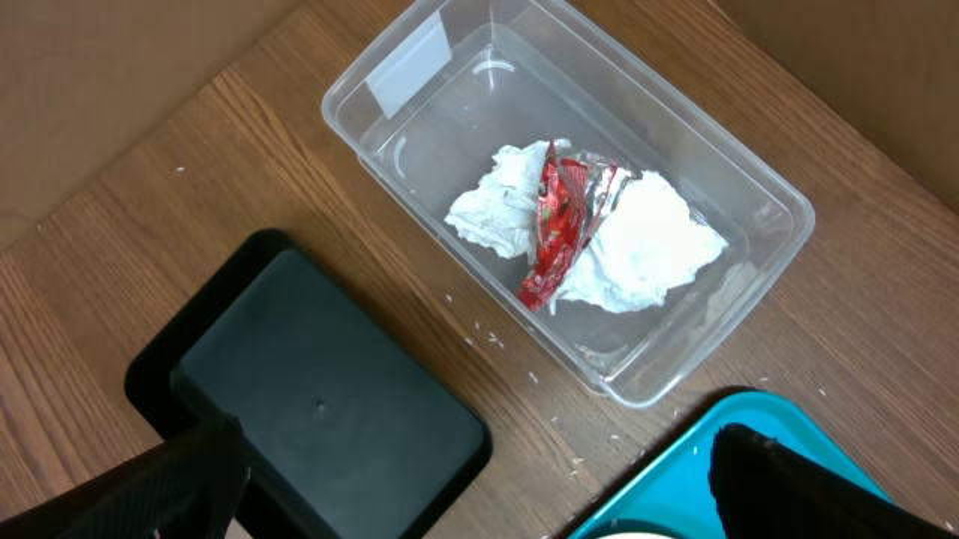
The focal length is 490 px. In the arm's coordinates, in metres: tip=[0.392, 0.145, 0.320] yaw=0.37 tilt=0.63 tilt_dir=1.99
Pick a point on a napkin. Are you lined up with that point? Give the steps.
Napkin: pixel (645, 247)
Where the gripper would land, going straight down: (494, 377)
Offset right in the picture ≈ 0.124 m
Offset up in the picture ≈ 0.106 m
Picture right, in the arm's axes = (cos(yaw), sin(yaw)) = (cos(0.37), sin(0.37)) = (0.932, 0.362)
Picture up, in the arm's axes = (-sin(yaw), cos(yaw)) = (-0.362, 0.932)
Move = offset right · picture right + offset up · picture up = 0.124 · (0.932, 0.362) + 0.106 · (-0.362, 0.932) = (0.077, 0.144) m
New position = tip + move = (0.392, 0.145) + (0.077, 0.144) = (0.469, 0.289) m
Distance to move = √(0.077² + 0.144²) = 0.163 m
Lined up (within 0.02 m)? 0.163 ≥ 0.02, so no
